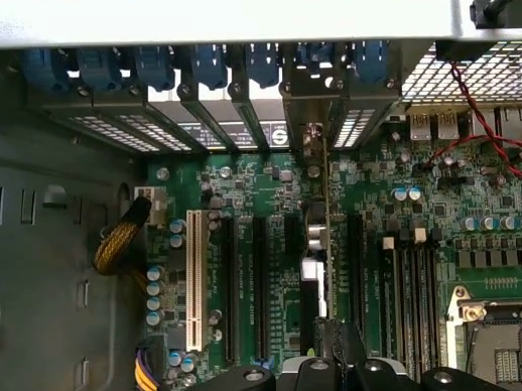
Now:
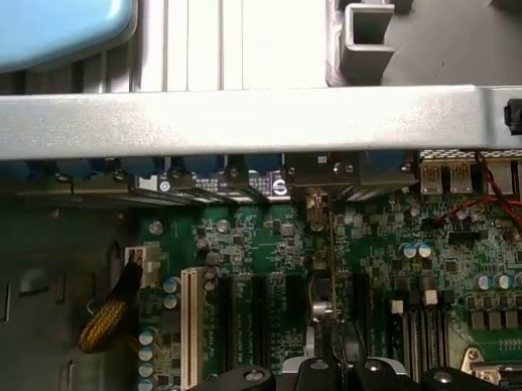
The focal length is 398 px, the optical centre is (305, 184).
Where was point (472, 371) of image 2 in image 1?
[459, 308]
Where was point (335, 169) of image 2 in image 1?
[327, 84]
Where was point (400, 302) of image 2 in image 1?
[391, 239]
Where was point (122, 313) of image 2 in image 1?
[133, 234]
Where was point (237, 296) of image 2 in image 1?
[238, 237]
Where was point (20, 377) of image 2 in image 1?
[44, 278]
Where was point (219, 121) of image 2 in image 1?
[225, 15]
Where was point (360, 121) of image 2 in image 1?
[345, 15]
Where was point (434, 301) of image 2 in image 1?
[423, 239]
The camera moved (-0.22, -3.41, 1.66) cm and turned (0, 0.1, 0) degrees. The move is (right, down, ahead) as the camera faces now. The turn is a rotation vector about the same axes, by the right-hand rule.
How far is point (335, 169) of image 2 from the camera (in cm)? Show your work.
In image 1: (327, 84)
Lens distortion: small
Corrected for the turn = (327, 84) rotated by (0, -0.1, 0) degrees = (326, 84)
Shift in y = 84 − 169 = -85 px
Pixels from centre = 84 − 184 = -100 px
Depth = (focal length × move down − pixels from centre × move ahead) / shift = (398 × (-3.41) − (-100) × 1.66) / (-85) = (-1357.18 − (-166)) / (-85) = -1191.18 / (-85) = 14.0 cm
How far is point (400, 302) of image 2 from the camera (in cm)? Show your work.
In image 1: (391, 239)
Lens distortion: small
Corrected for the turn = (391, 239) rotated by (0, -0.1, 0) degrees = (390, 239)
Shift in y = 239 − 302 = -63 px
Pixels from centre = 239 − 184 = 55 px
Depth = (focal length × move down − pixels from centre × move ahead) / shift = (398 × (-3.41) − 55 × 1.66) / (-63) = (-1357.18 − 91.3) / (-63) = -1448.48 / (-63) = 23.0 cm
